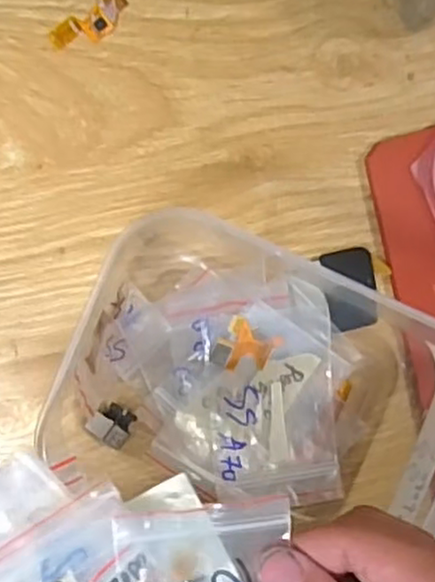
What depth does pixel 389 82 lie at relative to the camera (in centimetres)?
34.7

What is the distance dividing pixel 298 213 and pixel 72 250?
11.2 centimetres

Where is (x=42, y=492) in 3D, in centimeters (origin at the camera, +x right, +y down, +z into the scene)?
(-5.7, 6.6, 22.1)

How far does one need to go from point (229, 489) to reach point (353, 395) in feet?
0.260

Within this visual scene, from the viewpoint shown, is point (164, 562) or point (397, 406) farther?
point (397, 406)

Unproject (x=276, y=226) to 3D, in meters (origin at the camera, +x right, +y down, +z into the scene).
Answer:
(0.029, -0.031, 0.344)

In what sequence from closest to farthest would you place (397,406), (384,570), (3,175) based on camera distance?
(384,570) → (3,175) → (397,406)

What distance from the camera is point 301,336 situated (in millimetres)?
332

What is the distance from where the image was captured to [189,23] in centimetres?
33.1

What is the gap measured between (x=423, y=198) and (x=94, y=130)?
162 millimetres

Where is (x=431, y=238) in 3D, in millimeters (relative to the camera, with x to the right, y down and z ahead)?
(107, -26, 347)

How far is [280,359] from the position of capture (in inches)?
13.09

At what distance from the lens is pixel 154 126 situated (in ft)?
1.087

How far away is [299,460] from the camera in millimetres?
334

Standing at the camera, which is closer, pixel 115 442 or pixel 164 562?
pixel 164 562

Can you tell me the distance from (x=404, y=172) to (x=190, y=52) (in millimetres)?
118

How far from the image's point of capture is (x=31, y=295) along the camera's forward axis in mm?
328

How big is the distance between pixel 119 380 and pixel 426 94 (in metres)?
0.206

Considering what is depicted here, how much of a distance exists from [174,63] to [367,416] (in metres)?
0.197

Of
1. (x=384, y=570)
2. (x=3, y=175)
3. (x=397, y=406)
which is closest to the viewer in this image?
(x=384, y=570)

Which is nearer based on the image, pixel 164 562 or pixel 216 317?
pixel 164 562

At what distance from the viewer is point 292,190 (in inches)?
13.55

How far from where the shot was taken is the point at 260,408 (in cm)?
33.4
